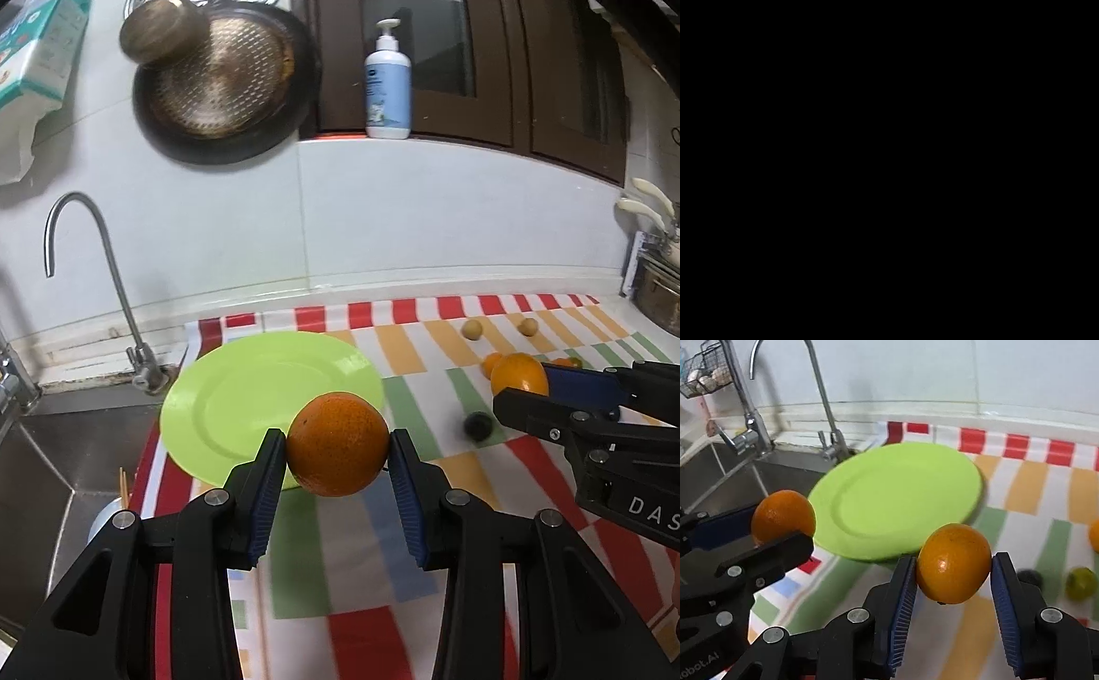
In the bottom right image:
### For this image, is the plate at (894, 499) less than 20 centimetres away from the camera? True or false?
False

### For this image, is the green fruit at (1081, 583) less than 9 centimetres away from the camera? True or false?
False

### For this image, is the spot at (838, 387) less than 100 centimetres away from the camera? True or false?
True

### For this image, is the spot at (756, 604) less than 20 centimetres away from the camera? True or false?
False

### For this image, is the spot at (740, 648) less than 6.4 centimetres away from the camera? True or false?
False

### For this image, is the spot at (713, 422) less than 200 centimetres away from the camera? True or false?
True

